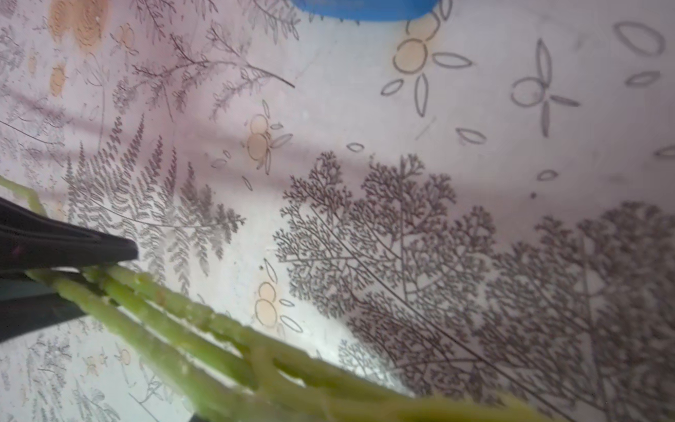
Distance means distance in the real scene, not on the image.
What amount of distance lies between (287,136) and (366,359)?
7.5 centimetres

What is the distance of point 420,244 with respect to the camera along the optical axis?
104 millimetres

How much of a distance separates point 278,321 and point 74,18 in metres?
0.217

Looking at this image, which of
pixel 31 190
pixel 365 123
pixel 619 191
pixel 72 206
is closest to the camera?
pixel 619 191

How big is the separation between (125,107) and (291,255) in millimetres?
127

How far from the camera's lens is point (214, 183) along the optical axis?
0.467ft

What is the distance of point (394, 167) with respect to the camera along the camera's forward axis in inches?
4.22

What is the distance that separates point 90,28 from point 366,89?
18.5 cm

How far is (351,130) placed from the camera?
0.113m

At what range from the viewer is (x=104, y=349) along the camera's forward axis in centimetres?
19.0

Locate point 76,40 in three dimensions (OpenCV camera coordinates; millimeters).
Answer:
(-163, -99, 195)

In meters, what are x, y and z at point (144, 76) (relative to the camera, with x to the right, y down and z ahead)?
(-0.098, -0.063, 0.163)

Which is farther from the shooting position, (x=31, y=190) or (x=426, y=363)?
(x=31, y=190)

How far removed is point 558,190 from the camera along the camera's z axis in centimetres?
9.0

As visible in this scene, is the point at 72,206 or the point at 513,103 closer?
the point at 513,103

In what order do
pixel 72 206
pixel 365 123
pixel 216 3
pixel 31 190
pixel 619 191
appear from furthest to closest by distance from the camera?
1. pixel 31 190
2. pixel 72 206
3. pixel 216 3
4. pixel 365 123
5. pixel 619 191

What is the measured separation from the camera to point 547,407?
9.2 cm

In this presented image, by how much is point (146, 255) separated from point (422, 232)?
139 millimetres

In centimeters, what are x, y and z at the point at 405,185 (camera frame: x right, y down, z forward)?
(1.9, -0.7, 10.6)

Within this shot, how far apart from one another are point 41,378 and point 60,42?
0.745 ft

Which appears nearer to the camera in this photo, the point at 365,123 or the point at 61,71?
the point at 365,123

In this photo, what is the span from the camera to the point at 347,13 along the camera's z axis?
10.8 cm

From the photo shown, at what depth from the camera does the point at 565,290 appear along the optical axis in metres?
0.090
